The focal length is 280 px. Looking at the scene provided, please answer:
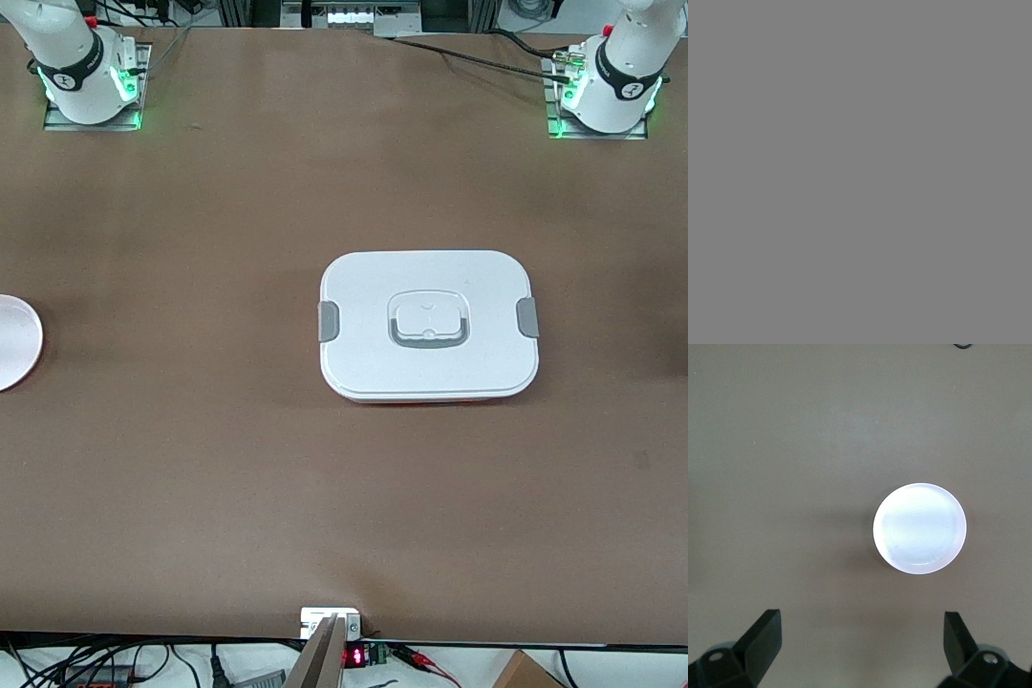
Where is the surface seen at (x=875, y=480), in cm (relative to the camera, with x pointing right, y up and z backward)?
(3.1, 7.1, -55.4)

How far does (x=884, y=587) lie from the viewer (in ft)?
1.929

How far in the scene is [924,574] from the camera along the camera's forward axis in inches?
22.71

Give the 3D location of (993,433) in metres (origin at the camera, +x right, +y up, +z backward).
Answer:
(0.262, 0.161, -0.522)

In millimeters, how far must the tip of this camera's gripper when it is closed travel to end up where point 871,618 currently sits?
467

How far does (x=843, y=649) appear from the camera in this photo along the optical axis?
2.026 ft

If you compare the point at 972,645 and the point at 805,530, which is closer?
the point at 972,645

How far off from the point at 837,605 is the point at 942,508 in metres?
0.302

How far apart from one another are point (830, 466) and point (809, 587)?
10.26 inches

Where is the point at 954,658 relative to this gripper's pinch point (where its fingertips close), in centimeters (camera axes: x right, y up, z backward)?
(4.1, -0.7, 3.8)

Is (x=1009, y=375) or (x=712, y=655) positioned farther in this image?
(x=1009, y=375)

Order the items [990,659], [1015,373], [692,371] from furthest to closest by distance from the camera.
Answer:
[692,371]
[1015,373]
[990,659]

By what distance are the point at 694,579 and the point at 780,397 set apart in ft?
1.377

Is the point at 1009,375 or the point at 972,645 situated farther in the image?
the point at 1009,375

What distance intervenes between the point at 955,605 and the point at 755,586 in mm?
431

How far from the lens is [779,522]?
1.912 feet

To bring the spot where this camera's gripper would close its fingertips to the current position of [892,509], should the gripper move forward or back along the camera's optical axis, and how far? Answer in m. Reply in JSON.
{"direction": "forward", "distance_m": 0.390}

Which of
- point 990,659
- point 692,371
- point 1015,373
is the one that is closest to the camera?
point 990,659

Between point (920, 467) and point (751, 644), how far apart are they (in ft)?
1.570

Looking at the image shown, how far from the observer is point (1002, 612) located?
1.891 feet

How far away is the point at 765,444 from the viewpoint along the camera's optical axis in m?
0.560

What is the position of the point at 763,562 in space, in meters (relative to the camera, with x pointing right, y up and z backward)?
(-0.201, -0.099, -0.599)

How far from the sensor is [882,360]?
1.702ft

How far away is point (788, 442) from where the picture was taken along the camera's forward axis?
556 mm

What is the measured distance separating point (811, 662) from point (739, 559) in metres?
0.278

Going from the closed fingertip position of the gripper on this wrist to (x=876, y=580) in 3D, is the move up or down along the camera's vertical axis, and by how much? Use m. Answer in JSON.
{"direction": "down", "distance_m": 0.075}

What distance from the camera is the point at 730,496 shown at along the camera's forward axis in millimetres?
582
